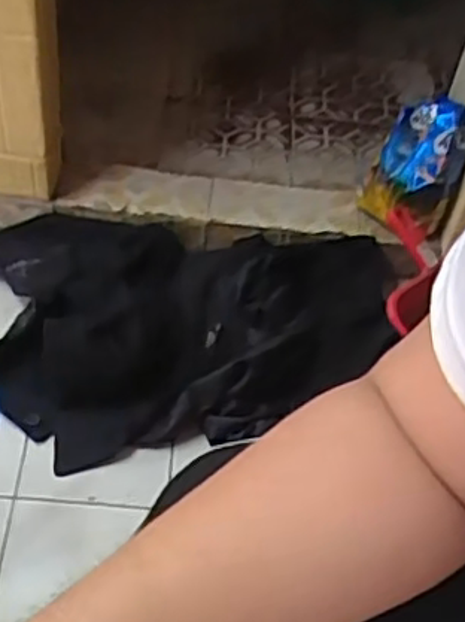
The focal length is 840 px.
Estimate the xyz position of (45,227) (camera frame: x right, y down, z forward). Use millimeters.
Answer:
(-311, -137, 1392)

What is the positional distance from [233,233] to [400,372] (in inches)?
41.86

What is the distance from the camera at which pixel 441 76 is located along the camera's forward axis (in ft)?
6.351

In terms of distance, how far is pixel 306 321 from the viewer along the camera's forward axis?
4.075 feet

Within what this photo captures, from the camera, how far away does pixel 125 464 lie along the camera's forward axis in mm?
1119

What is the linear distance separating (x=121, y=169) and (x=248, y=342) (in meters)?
0.456

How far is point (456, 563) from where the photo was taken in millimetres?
387

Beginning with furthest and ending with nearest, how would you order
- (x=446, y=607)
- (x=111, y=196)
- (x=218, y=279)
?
(x=111, y=196), (x=218, y=279), (x=446, y=607)

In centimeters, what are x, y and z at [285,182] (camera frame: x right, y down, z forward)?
(9.4, -22.9, 155.5)

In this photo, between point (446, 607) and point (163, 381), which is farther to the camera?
point (163, 381)

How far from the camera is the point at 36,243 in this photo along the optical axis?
1362 millimetres

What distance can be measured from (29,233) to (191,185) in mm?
293

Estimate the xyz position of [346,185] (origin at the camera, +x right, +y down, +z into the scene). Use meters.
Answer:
(0.204, -0.222, 1.556)

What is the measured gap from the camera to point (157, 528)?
0.363m

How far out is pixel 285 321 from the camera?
123.8cm

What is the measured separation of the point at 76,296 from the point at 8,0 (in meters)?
0.409

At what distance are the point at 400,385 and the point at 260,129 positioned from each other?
1.381 metres

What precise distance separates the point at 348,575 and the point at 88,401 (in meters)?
0.819

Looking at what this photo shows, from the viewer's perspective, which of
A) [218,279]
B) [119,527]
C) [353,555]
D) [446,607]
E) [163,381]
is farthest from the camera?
[218,279]

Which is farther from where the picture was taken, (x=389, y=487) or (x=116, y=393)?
(x=116, y=393)

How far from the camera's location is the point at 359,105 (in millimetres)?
1850

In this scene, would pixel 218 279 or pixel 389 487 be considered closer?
pixel 389 487

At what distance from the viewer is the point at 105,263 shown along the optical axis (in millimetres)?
1347
